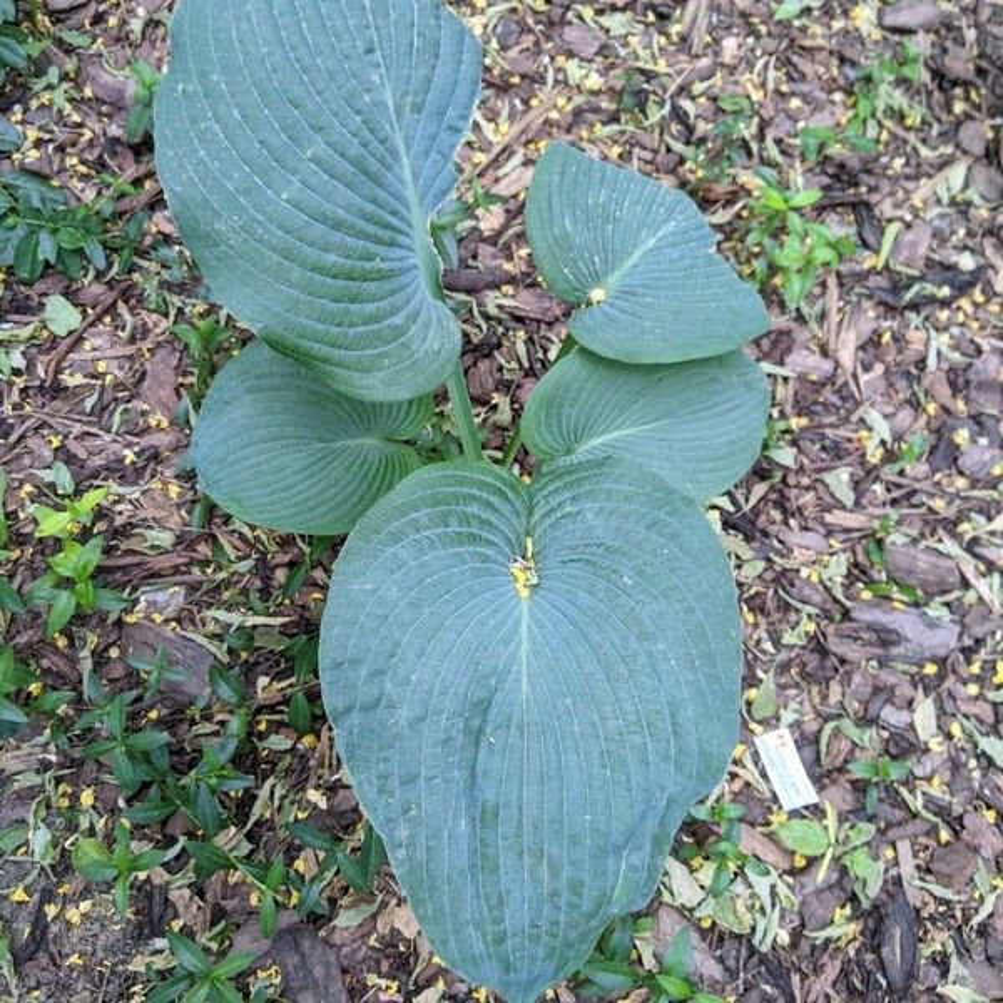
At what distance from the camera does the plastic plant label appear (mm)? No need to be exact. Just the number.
1065

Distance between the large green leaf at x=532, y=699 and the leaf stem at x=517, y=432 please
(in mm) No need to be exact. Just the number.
262

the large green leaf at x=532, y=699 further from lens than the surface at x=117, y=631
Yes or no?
No

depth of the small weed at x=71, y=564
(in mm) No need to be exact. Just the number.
973

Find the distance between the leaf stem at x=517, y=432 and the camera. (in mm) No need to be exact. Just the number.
1032

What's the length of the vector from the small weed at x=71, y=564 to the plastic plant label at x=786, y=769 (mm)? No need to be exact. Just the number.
499

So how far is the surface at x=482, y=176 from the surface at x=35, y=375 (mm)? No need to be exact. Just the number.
363

